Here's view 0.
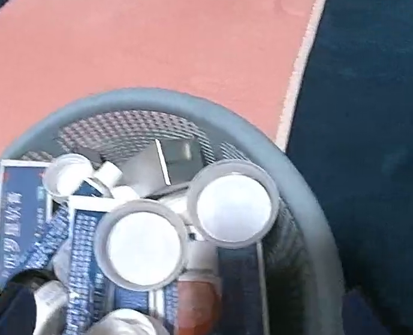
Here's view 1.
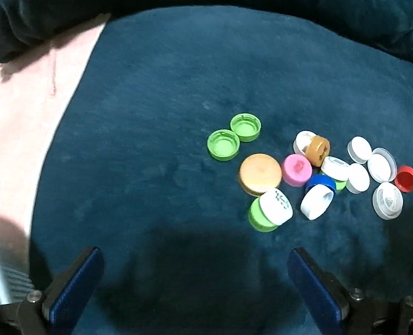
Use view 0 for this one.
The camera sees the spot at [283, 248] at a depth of 15.8 centimeters.
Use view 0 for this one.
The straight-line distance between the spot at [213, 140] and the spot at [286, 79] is 11.0 centimeters.
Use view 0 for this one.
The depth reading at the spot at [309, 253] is 14.1 centimeters.
